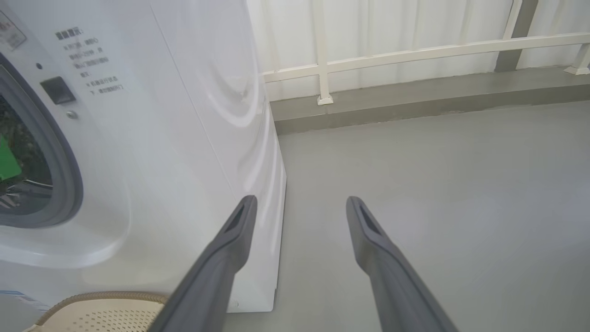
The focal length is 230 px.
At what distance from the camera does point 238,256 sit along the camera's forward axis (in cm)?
8.2

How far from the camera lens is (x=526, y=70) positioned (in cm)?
105.4

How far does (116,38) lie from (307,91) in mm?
1136

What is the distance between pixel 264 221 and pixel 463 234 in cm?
46.5

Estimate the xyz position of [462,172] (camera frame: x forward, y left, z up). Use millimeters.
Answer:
(695, -516, 43)

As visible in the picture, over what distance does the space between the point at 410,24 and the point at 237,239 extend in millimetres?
1229

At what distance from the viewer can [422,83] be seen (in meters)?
1.125

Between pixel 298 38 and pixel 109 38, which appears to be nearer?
pixel 109 38

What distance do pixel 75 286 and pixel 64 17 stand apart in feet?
1.597

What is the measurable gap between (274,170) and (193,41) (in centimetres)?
40.4

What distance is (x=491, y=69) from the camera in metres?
1.083

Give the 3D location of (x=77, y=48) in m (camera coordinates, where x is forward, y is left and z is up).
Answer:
(0.156, 0.160, 0.101)

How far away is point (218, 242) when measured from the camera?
0.079 metres

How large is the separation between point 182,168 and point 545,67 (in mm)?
1672

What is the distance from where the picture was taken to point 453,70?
1.099 m

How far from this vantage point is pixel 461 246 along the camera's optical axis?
504 mm

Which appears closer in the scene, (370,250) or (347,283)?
(370,250)

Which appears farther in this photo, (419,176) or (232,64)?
(419,176)

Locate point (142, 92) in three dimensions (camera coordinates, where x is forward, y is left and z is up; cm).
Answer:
(17.6, 12.2, 7.4)

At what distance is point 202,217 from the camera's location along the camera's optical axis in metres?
0.267

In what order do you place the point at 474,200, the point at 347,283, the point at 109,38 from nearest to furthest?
the point at 109,38 → the point at 347,283 → the point at 474,200

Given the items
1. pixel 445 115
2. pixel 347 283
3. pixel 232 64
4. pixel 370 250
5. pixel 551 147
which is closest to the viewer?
pixel 370 250

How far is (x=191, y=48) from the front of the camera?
242 millimetres
